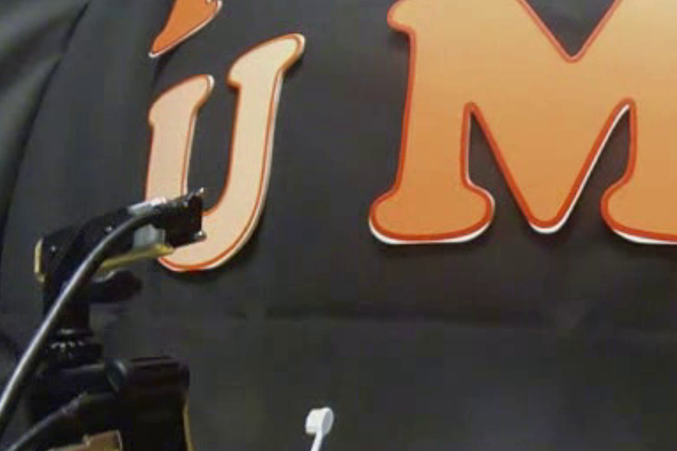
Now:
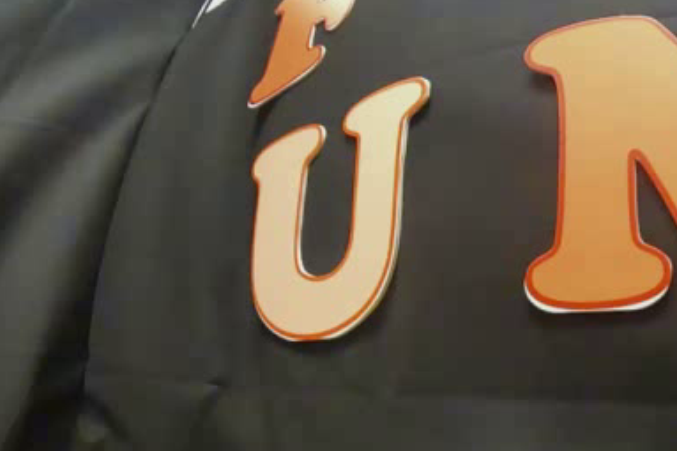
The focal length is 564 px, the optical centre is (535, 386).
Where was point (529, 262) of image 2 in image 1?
[374, 199]
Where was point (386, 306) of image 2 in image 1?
[255, 239]
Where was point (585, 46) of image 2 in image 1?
[441, 7]
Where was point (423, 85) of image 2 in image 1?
[298, 41]
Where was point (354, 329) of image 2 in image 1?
[229, 260]
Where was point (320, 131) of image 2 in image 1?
[209, 81]
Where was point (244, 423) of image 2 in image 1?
[138, 351]
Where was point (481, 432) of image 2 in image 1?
[337, 352]
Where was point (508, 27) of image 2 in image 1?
out of view
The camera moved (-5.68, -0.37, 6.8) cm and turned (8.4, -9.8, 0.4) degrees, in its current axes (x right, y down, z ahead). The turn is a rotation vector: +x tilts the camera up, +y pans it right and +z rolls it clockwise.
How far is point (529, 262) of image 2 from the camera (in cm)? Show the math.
In image 1: (374, 199)
Lens distortion: too large to triangulate
Estimated depth ~ 44.7 cm
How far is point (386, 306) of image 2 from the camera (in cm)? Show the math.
In image 1: (255, 239)
Lens distortion: too large to triangulate
Estimated depth ~ 51.7 cm
